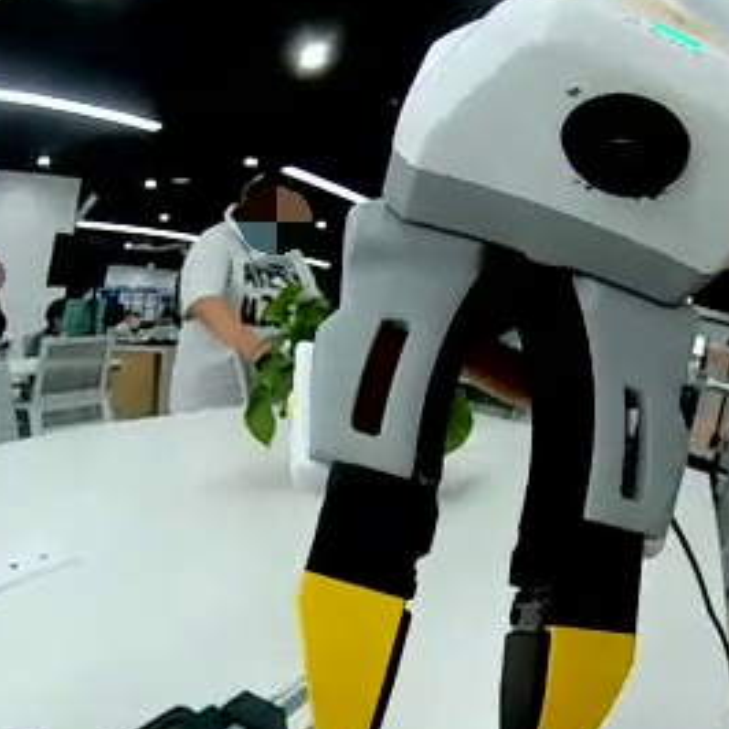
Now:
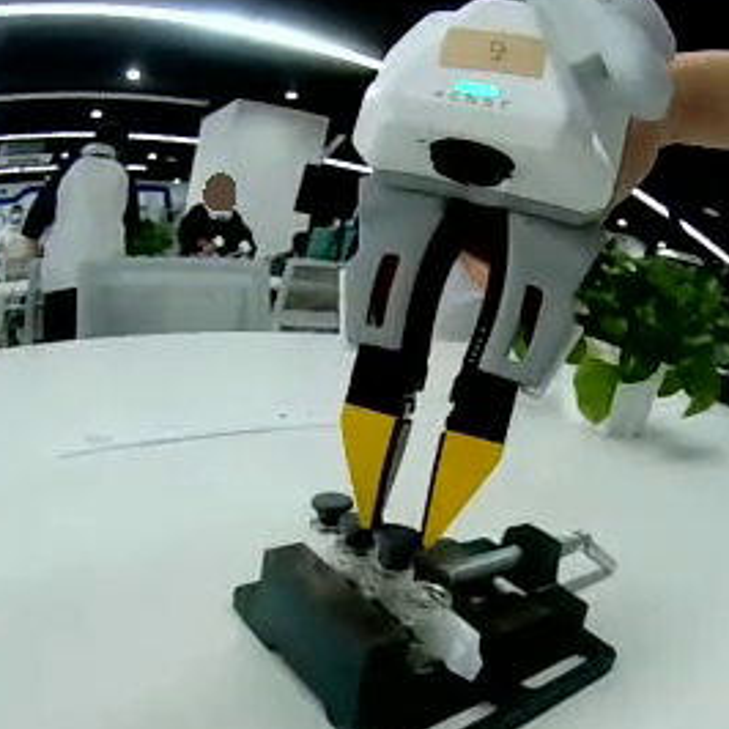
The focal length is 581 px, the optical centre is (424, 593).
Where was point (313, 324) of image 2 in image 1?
[75, 406]
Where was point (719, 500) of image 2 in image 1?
[484, 546]
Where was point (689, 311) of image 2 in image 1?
hidden
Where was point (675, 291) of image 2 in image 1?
hidden
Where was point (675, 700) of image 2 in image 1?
out of view
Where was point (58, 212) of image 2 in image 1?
out of view
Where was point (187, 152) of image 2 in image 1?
out of view
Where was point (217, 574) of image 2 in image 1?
out of view
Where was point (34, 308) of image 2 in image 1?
out of view
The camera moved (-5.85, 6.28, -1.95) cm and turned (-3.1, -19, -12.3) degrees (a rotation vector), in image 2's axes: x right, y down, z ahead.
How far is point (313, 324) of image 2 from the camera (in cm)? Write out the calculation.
In image 1: (75, 406)
Lens distortion: too large to triangulate
Estimated depth ≈ 286.6 cm
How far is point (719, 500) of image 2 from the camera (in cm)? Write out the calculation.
In image 1: (484, 546)
Lens distortion: too large to triangulate
Estimated depth ≈ 63.3 cm
